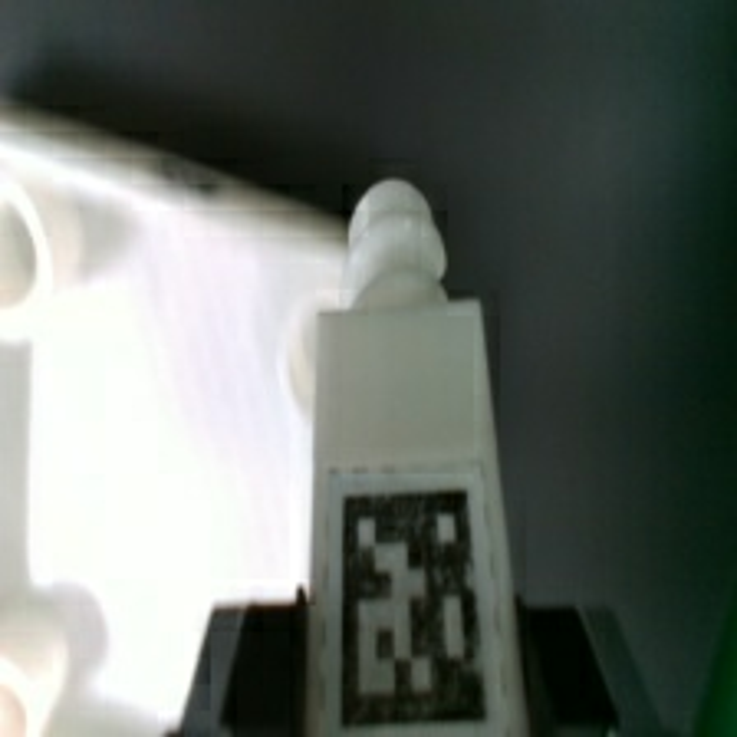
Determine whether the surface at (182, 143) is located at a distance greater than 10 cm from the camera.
yep
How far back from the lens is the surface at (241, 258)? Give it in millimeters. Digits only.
207
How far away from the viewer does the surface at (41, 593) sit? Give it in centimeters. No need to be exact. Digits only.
23
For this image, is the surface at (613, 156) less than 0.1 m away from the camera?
nope
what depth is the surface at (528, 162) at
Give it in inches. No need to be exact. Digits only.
8
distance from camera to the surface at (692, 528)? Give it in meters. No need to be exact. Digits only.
0.24
